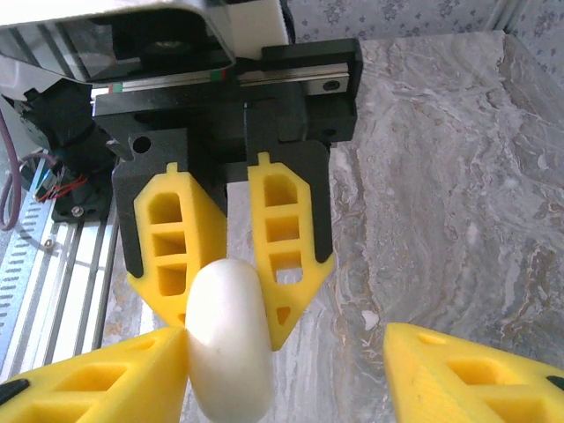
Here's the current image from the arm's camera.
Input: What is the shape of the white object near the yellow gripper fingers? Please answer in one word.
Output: Oval
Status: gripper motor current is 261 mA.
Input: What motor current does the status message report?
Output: It reports 261 mA.
Input: Looking at the gripper, is the spot at (226, 345) off to its left or its right?
Output: left
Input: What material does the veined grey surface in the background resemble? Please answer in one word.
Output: Marble
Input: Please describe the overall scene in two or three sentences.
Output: The photograph shows a black robotic gripper with yellow, hollow-sectioned fingers beside a smooth white object. Two further yellow fingers extend into view from the lower edge of the image. Behind them are a grey surface with a veined pattern and, on the left, metal rails and some wiring.
